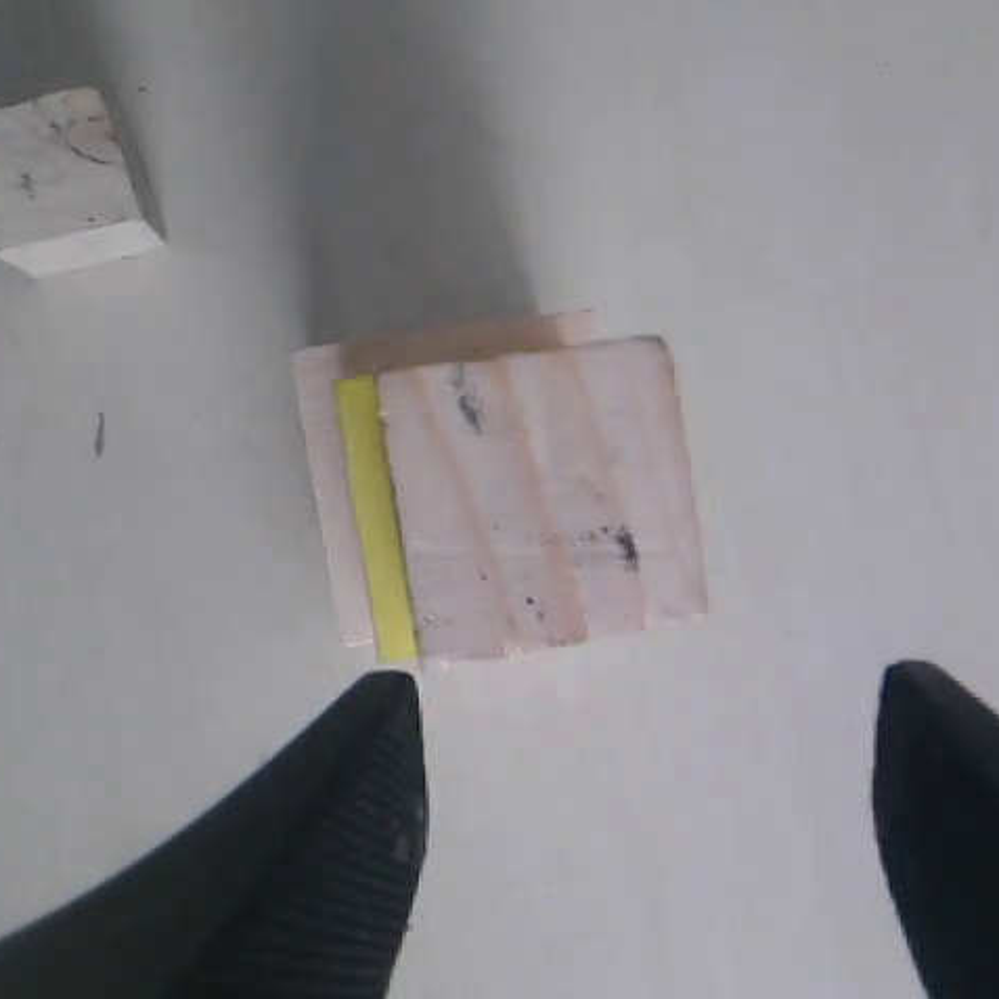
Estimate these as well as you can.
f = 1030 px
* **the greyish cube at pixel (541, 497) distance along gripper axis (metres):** 0.064
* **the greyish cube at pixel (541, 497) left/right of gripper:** left
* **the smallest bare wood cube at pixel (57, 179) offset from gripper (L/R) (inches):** left by 6.7
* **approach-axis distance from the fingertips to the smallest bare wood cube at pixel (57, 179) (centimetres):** 21.7
